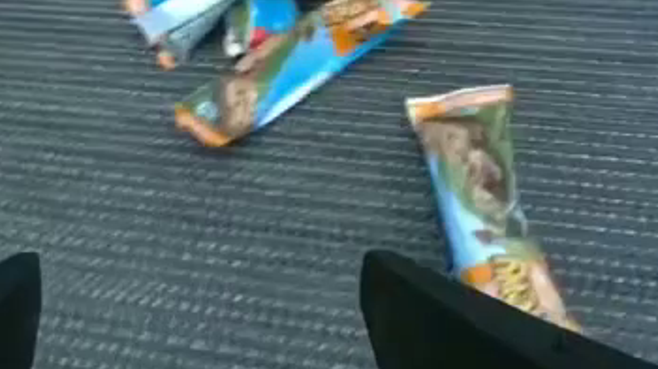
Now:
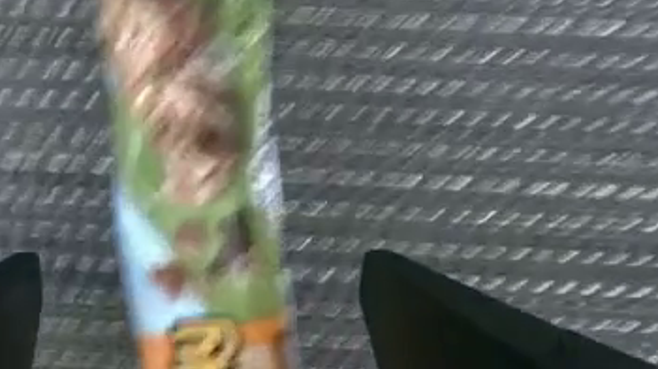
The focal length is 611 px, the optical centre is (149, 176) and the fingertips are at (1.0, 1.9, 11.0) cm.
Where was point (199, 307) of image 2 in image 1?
[502, 251]
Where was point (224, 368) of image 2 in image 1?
[522, 278]
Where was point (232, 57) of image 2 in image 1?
[498, 150]
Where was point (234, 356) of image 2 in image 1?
[527, 273]
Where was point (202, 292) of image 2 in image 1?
[502, 243]
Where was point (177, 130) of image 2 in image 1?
[477, 176]
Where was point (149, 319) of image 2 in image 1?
[474, 255]
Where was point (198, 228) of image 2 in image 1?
[494, 218]
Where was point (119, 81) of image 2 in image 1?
[441, 155]
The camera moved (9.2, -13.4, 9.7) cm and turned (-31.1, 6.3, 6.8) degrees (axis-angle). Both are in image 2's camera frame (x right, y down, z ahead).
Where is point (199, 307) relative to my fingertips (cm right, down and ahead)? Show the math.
Same point in image 1: (502, 251)
Lens distortion: small
Corrected for the turn = (502, 251) rotated by (31.1, -6.3, -6.8) degrees = (433, -134)
Shift in y = -134 − 307 = -441 px
Pixels from centre = -134 − 176 = -310 px
Depth = (focal length × move down − pixels from centre × move ahead) ÷ shift = (611 × (-13.4) − (-310) × 9.7) ÷ (-441) = (-8187.4 − (-3007)) ÷ (-441) = -5180.4 ÷ (-441) = 11.7 cm
Right of the camera = (x − centre x) × depth ÷ focal length = (199 − 149) × 11.7 ÷ 611 = 1.0 cm
Down from the camera = (y − centre y) × depth ÷ focal length = (307 − 176) × 11.7 ÷ 611 = 2.5 cm
Offset = (right, down, depth) − fingertips = (1.0, 2.5, 11.7) − (1.0, 1.9, 11.0) = (0.0, 0.6, 0.7) cm
Between the fingers? yes
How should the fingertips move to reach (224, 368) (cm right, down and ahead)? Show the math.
Same point in image 1: (522, 278)
Lens distortion: small
Corrected for the turn = (522, 278) rotated by (31.1, -6.3, -6.8) degrees = (448, -105)
Shift in y = -105 − 368 = -473 px
Pixels from centre = -105 − 176 = -281 px
Depth = (focal length × move down − pixels from centre × move ahead) ÷ shift = (611 × (-13.4) − (-281) × 9.7) ÷ (-473) = (-8187.4 − (-2725.7)) ÷ (-473) = -5461.7 ÷ (-473) = 11.5 cm
Right of the camera = (x − centre x) × depth ÷ focal length = (224 − 149) × 11.5 ÷ 611 = 1.4 cm
Down from the camera = (y − centre y) × depth ÷ focal length = (368 − 176) × 11.5 ÷ 611 = 3.6 cm
Offset = (right, down, depth) − fingertips = (1.4, 3.6, 11.5) − (1.0, 1.9, 11.0) = (0.4, 1.7, 0.5) cm
Between the fingers? maybe
